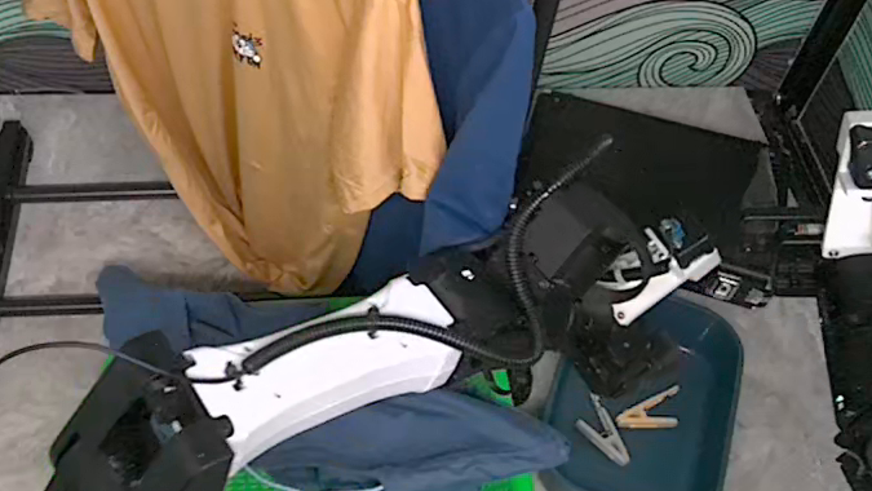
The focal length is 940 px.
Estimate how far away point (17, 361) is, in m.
0.503
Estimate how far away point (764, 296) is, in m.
1.003
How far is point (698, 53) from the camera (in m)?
1.234
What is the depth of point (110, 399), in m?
0.533
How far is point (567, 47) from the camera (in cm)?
123.1
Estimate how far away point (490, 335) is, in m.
0.606
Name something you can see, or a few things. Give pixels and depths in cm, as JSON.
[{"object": "white grey clothespin", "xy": [607, 436], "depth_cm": 91.8}]
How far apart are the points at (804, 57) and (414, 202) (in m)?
0.755
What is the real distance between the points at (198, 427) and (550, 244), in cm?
27.3
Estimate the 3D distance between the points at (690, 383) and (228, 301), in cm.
48.5
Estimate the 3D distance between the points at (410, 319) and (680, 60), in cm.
81.3
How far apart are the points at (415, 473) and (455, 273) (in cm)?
24.9
